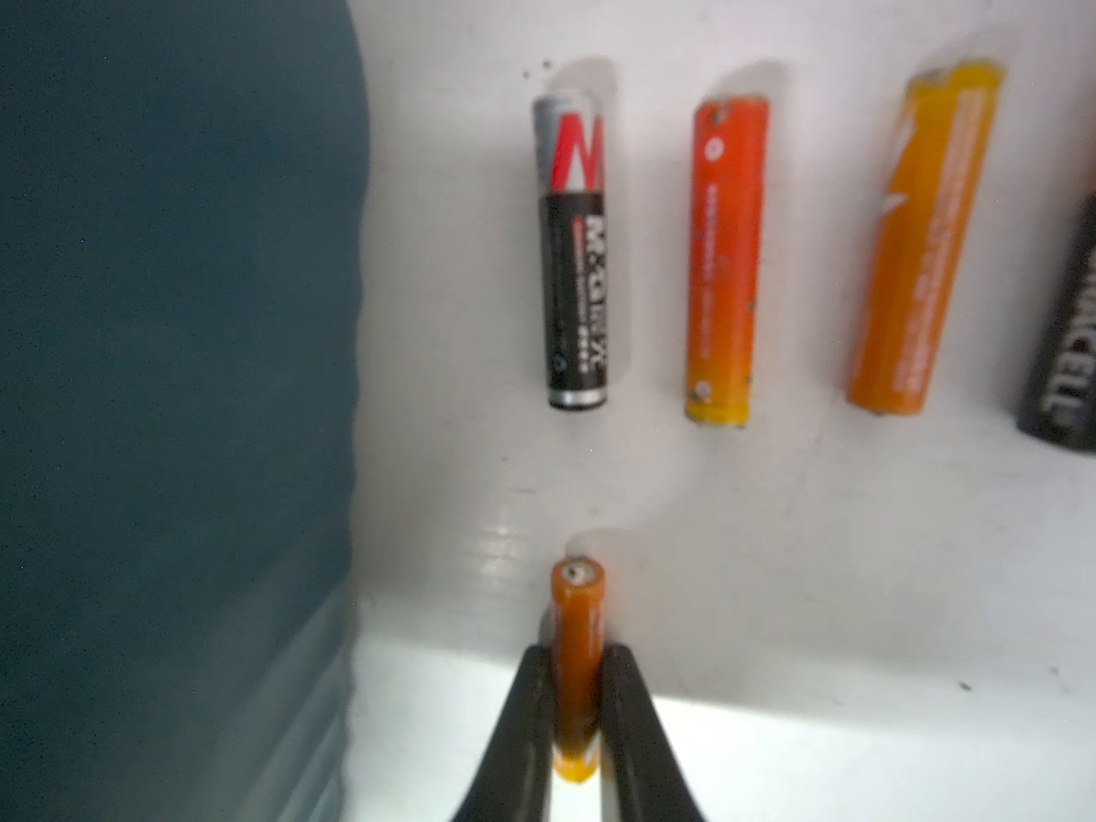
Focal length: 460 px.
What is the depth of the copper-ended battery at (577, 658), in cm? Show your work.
Physical span ≈ 4.3 cm
Opposite edges: (577, 557), (577, 781)
Span in pixels = 781 - 557 = 224 px
Depth = focal length * physical span / span in pixels = 460 * 4.3 / 224 = 8.8 cm
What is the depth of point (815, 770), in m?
0.10
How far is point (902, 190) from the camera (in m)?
0.06
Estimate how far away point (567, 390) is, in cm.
7.3
